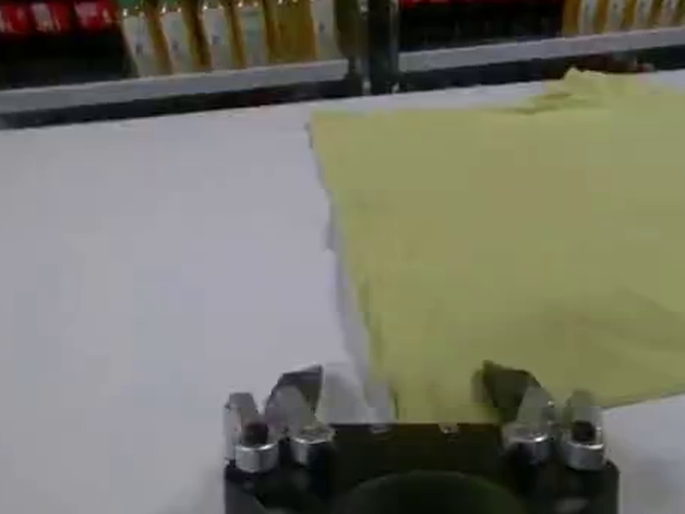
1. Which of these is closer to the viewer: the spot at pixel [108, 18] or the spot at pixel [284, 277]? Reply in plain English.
The spot at pixel [284, 277].
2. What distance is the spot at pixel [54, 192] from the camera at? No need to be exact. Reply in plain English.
425 millimeters, roughly.
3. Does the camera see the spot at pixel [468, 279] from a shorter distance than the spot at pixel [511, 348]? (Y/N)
N
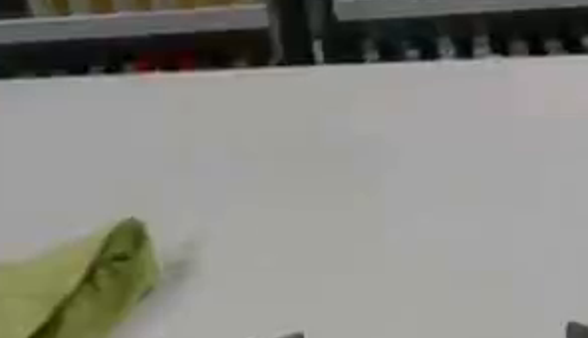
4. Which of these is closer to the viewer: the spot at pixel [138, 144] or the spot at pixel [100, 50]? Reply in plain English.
The spot at pixel [138, 144].
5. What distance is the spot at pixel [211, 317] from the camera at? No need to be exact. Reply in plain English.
358 millimeters, roughly.
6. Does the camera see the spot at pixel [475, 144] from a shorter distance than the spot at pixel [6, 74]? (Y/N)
Y
